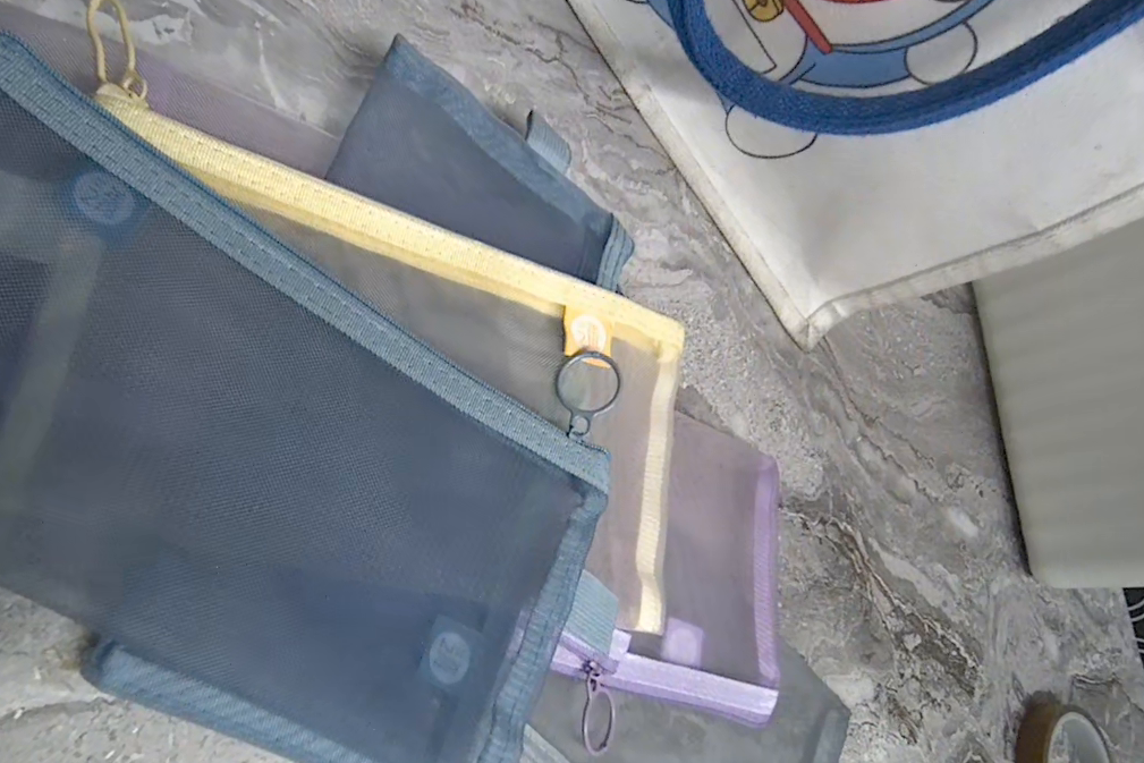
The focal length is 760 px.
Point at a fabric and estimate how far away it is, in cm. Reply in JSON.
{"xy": [42, 364], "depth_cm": 20.3}
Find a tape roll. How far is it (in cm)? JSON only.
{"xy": [1062, 732], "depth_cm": 44.3}
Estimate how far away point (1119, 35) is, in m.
0.24
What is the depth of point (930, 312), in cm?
43.4
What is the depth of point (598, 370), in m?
0.29
